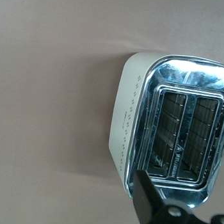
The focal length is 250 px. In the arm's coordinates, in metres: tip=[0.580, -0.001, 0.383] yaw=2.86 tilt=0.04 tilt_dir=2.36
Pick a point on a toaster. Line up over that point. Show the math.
Toaster: at (173, 125)
Spot straight below the gripper: (66, 88)
Gap right in the picture ≈ 0.171 m
Gap up in the picture ≈ -0.039 m
Picture right, in the arm's axes = (cos(yaw), sin(yaw)) = (cos(2.86), sin(2.86)) = (-0.961, 0.278)
Picture up, in the arm's axes = (-sin(yaw), cos(yaw)) = (-0.278, -0.961)
Move = gap right · picture right + gap up · picture up = 0.171 · (-0.961, 0.278) + (-0.039) · (-0.278, -0.961) = (-0.153, 0.085) m
Target = tip + move = (0.580, -0.001) + (-0.153, 0.085) = (0.427, 0.084) m
Distance to move = √((-0.153)² + 0.085²) = 0.175 m
Lined up before the move (within 0.02 m)? 0.175 ≥ 0.02, so no
